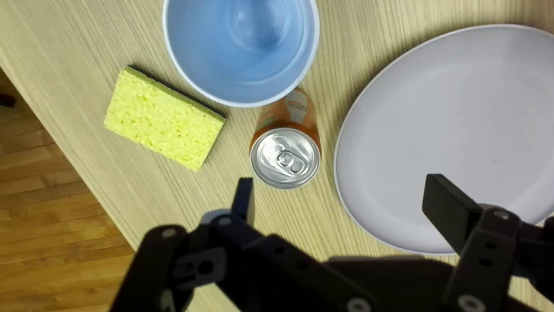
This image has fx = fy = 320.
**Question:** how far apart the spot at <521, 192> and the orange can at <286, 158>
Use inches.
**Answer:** About 11.5 in.

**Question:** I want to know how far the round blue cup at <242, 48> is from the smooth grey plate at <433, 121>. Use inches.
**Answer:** About 8.1 in.

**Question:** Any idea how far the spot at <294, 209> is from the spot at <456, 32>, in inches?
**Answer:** About 9.8 in.

